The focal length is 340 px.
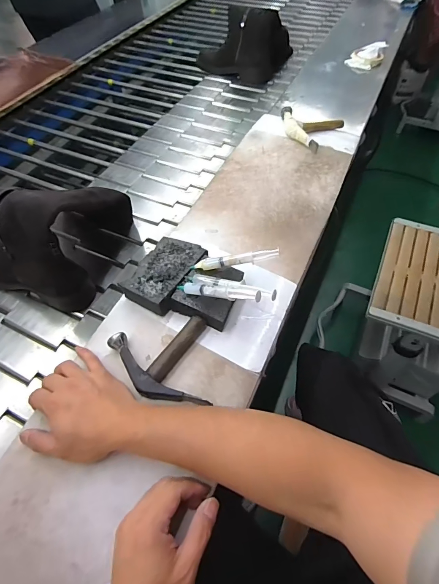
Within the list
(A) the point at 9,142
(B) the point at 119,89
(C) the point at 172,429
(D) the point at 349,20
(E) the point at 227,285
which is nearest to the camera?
(C) the point at 172,429

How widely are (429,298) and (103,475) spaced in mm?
847

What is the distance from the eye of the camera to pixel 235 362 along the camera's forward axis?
48.5 cm

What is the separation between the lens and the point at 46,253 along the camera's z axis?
0.497m

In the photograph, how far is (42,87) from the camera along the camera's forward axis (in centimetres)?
105.8

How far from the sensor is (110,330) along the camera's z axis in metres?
0.519

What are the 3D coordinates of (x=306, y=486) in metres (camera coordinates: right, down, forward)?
(0.076, 0.172, 0.297)

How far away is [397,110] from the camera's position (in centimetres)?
219.9

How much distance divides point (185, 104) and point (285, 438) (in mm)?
1007

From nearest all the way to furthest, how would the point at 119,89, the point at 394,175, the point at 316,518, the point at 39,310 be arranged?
the point at 316,518 → the point at 39,310 → the point at 119,89 → the point at 394,175

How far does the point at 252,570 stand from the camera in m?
0.455

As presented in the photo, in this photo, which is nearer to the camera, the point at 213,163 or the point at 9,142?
the point at 213,163

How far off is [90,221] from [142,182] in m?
0.165

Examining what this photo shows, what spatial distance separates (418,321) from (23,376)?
85.1 centimetres

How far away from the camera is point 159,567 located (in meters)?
0.296

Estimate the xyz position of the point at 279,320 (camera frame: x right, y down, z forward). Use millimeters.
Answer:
(93, 45, 523)

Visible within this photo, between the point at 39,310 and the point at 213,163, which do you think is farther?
the point at 213,163

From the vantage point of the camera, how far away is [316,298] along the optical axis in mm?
1409

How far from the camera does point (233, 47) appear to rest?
1.066 meters

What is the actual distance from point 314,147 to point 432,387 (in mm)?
783

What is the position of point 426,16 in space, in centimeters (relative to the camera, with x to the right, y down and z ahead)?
(123.5, -164.6, 200.9)

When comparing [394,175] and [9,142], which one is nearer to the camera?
[9,142]

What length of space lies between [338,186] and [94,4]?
1589mm
